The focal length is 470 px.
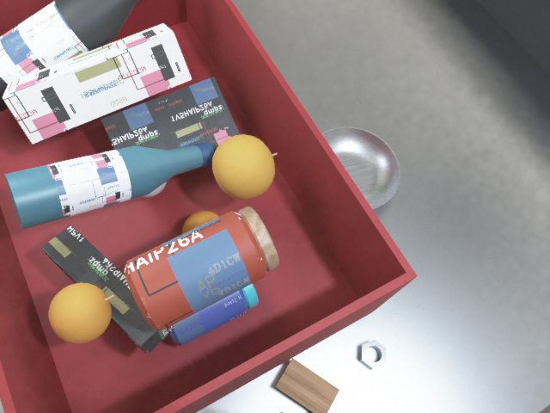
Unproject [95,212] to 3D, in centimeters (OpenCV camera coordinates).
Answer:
(-25.5, 0.8, 66.6)

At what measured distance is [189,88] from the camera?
66.0cm

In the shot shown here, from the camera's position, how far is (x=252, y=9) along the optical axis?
867 mm

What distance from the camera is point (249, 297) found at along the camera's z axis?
57.8 cm

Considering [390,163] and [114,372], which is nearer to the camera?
[114,372]

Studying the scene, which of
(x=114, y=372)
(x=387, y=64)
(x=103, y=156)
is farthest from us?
(x=387, y=64)

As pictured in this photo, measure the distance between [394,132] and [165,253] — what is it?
46.8 cm

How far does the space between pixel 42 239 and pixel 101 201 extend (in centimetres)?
18.4

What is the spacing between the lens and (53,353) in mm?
581

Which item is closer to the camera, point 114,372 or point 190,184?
point 114,372

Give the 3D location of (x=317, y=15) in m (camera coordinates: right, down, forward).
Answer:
(0.080, -0.357, 0.876)

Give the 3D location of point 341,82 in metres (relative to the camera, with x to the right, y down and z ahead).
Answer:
(0.116, -0.216, 0.813)

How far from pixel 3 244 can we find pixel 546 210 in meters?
0.786

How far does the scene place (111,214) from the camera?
0.666m

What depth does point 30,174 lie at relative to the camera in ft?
1.581

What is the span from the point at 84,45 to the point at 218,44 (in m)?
0.205

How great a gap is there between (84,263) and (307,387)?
30.5 cm

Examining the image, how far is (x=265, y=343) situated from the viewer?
1.999ft

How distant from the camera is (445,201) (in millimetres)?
730

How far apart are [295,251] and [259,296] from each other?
0.273ft

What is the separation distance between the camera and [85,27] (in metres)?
0.604

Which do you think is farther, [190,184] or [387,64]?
[387,64]

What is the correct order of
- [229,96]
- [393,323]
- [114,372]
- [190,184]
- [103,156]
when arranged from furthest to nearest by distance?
[229,96], [190,184], [393,323], [114,372], [103,156]
